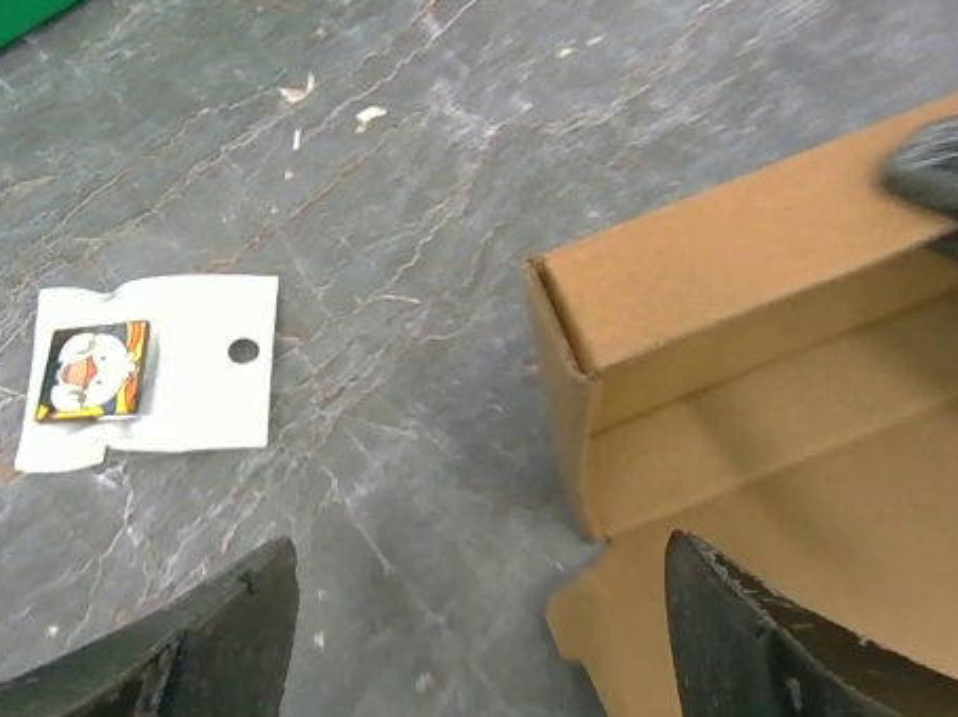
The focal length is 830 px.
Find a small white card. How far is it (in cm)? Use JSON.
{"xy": [205, 399], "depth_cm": 20.5}
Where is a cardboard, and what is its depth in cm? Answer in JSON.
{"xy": [781, 380], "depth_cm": 20.9}
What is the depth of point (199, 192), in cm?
23.7
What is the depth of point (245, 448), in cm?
20.9
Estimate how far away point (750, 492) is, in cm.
20.0
